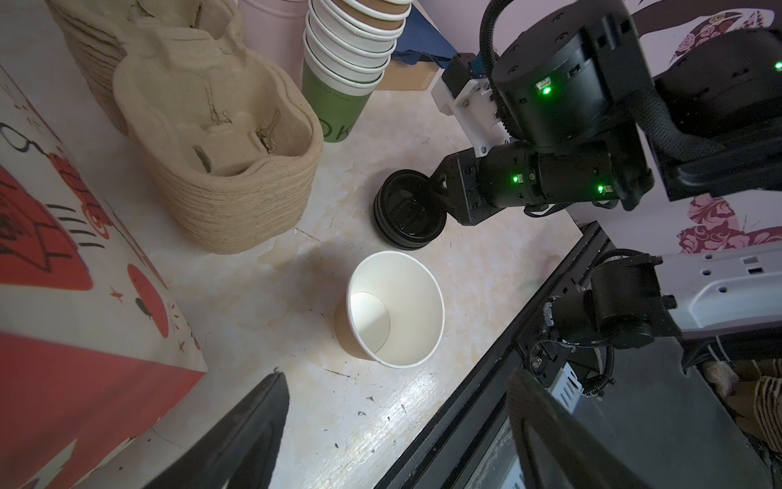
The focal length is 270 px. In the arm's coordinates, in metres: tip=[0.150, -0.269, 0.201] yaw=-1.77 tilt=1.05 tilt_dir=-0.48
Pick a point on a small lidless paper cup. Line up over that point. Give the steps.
Small lidless paper cup: at (395, 308)
Going straight down, the gripper lands at: (302, 397)
Error right in the image ≈ 0.081 m
Error up in the image ≈ 0.079 m
Image right, in the arm's axes = (cos(yaw), sin(yaw)) = (cos(-1.77), sin(-1.77)) = (-0.198, -0.980)
Image up, in the arm's axes = (-sin(yaw), cos(yaw)) = (0.980, -0.198)
Move = error right × image right + error up × image up = 0.081 × (-0.198, -0.980) + 0.079 × (0.980, -0.198) = (0.061, -0.095) m
Target = tip + move = (0.150, -0.269) + (0.061, -0.095) = (0.211, -0.364) m
Length of the move = √(0.061² + (-0.095)²) = 0.113 m
Lined up before the move (within 0.02 m)? 0.113 ≥ 0.02, so no
